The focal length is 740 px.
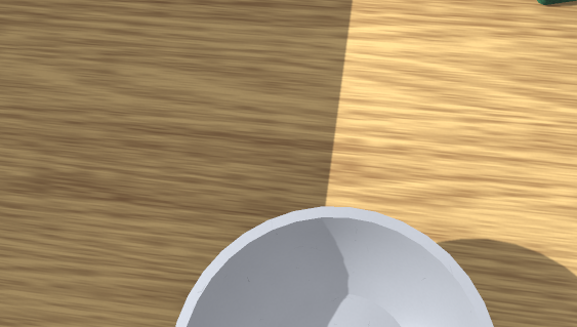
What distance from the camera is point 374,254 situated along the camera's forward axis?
21.1cm

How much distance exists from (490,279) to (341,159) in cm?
5.8

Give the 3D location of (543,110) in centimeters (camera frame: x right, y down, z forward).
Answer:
(8.0, -1.7, 23.0)

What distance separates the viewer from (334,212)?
202mm

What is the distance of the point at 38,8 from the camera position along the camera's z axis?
266 millimetres

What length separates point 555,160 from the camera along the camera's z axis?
0.226 m

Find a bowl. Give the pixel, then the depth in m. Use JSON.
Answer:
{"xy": [334, 326], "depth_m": 0.219}

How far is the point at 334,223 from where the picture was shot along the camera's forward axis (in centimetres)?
20.5

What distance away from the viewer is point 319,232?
20.8cm

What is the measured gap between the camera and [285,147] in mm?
240

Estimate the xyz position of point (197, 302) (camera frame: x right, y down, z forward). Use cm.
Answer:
(-2.5, 3.8, 20.2)

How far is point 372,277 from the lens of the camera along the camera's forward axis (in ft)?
0.710
